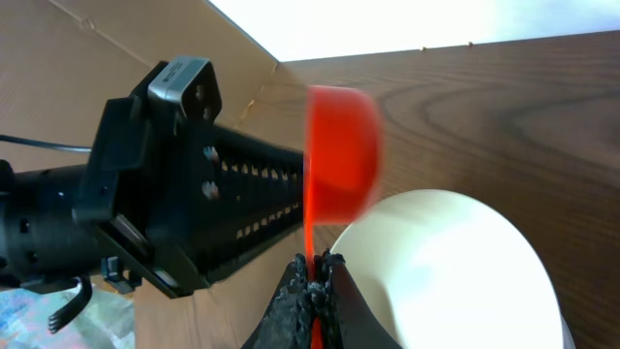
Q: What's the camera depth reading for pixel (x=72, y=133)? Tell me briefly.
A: Depth: 73.5 centimetres.
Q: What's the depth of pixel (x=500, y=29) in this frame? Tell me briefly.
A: Around 36.6 centimetres.
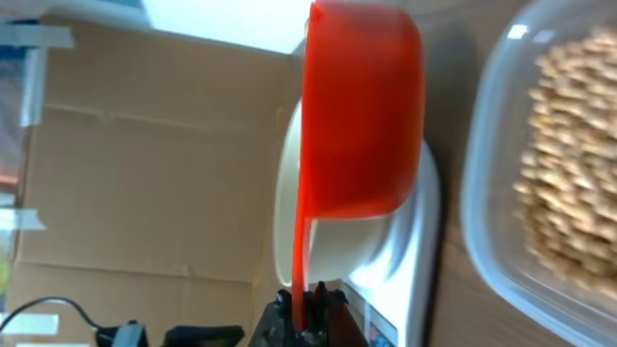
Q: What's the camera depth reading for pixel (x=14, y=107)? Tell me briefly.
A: Depth: 106.1 centimetres.
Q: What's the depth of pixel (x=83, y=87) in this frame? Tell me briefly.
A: Around 108.4 centimetres.
